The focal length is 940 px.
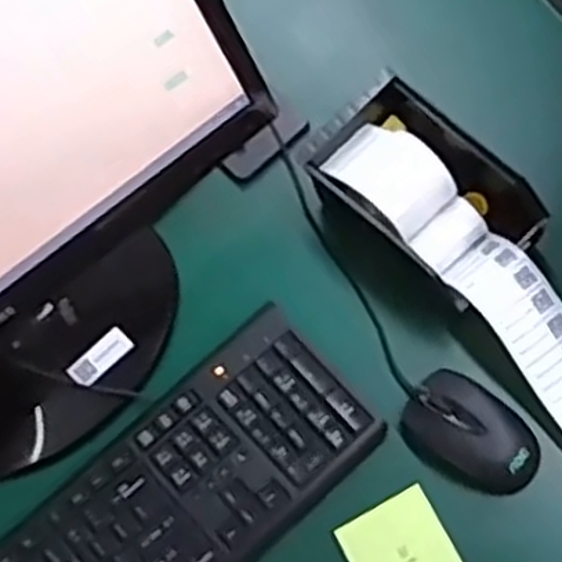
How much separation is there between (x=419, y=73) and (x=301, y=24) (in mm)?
124

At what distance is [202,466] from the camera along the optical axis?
71.0 centimetres

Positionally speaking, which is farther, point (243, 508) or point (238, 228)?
point (238, 228)

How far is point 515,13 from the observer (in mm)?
830

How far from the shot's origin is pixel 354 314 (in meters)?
0.751

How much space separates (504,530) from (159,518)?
0.840 ft

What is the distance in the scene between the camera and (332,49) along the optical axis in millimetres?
896

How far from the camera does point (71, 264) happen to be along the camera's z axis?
2.586ft

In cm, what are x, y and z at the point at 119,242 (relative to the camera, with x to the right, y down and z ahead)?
(-13.1, -3.1, 79.5)

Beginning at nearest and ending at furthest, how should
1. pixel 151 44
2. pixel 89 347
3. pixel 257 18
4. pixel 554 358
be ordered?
pixel 151 44 < pixel 554 358 < pixel 89 347 < pixel 257 18

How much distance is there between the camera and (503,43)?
82.8 cm

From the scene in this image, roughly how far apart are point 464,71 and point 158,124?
324mm

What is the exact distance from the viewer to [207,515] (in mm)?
700

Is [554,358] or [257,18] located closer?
[554,358]

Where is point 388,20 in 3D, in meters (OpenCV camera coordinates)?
(0.102, -0.243, 0.882)

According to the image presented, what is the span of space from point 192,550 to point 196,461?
64mm

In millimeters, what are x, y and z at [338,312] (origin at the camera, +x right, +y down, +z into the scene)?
(47, 26, 755)

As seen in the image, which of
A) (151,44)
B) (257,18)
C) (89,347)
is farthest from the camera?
(257,18)

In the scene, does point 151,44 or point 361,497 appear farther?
point 361,497

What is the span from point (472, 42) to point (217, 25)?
30.2 cm

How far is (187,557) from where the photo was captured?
2.278 ft

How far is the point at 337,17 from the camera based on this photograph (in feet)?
2.948

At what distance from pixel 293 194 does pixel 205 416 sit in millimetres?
201
